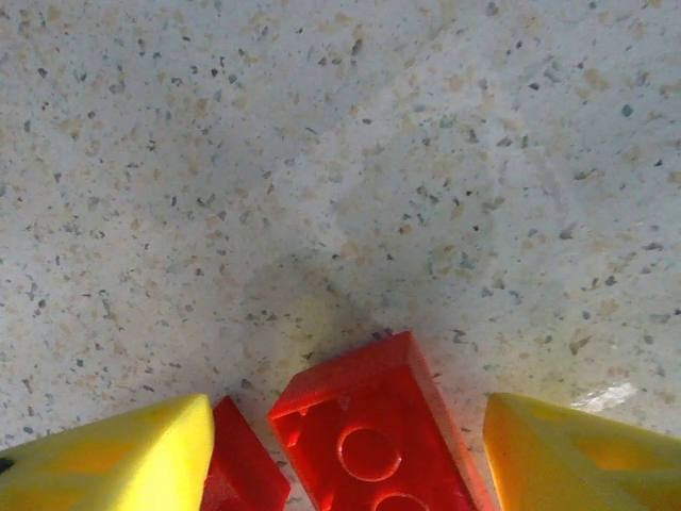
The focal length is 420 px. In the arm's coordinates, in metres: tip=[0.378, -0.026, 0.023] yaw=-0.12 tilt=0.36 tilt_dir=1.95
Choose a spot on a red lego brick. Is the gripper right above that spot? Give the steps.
Red lego brick: pixel (245, 481)
Where the gripper would land: (348, 414)
Error right in the picture ≈ -0.025 m
Error up in the picture ≈ -0.019 m
Picture right, in the arm's axes = (cos(yaw), sin(yaw)) = (cos(-0.12), sin(-0.12)) = (0.993, -0.120)
Picture up, in the arm's axes = (-sin(yaw), cos(yaw)) = (0.120, 0.993)
Move = error right · picture right + error up · picture up = -0.025 · (0.993, -0.120) + (-0.019) · (0.120, 0.993) = (-0.027, -0.016) m
New position = tip + move = (0.378, -0.026) + (-0.027, -0.016) = (0.351, -0.042) m
Length of the move = √((-0.027)² + (-0.016)²) = 0.031 m
Lined up (within 0.02 m)? 0.031 ≥ 0.02, so no
